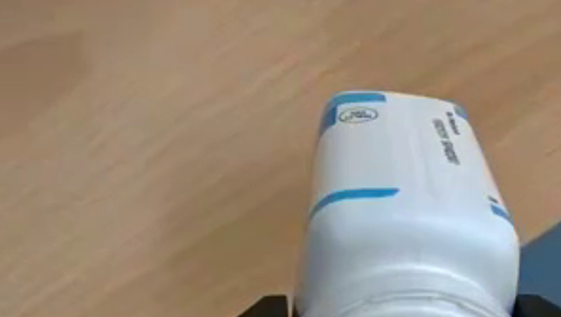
is the camera less than 6 cm away from the blue label near (359, 194)
Reply YES or NO.
NO
Can you measure point (438, 188) to the blue label near (359, 194)? Use cm.
1.4
More than 50 cm between the camera and point (105, 291)? Reply YES or NO.
NO
Estimate the camera's range to point (139, 310). Use cm.
19.9
Say which is more distant from the camera: point (438, 188) or point (362, 84).
point (362, 84)
distance from camera to point (234, 150)? Use cm.
19.3
Compute the norm of the vector from point (139, 310) to point (105, 291). Use cm.
1.2
